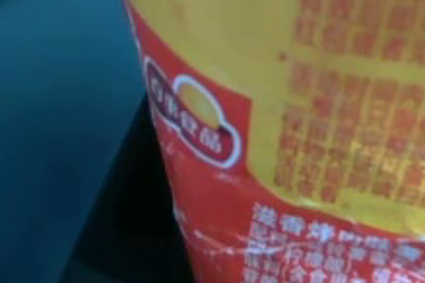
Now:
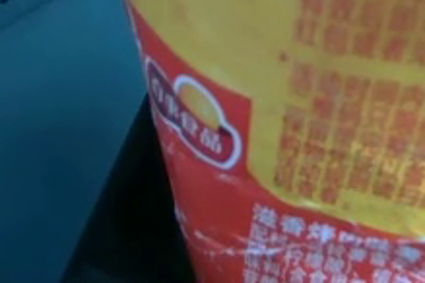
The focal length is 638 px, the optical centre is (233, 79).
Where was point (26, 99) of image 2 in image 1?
[20, 76]
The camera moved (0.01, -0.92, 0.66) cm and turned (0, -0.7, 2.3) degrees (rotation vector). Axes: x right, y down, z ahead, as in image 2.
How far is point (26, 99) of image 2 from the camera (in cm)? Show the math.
Same point in image 1: (20, 76)
Lens distortion: small
Without the rotation = (20, 76) rotated by (0, 0.7, -2.3) degrees = (29, 84)
Parallax in y = 84 - 99 = -15 px
Pixels from centre = 84 - 79 = 5 px
Depth = (focal length * move down - pixels from centre * move ahead) / parallax = (638 * (-0.92) - 5 * 0.66) / (-15) = (-586.96 - 3.3) / (-15) = -590.26 / (-15) = 39.4 cm
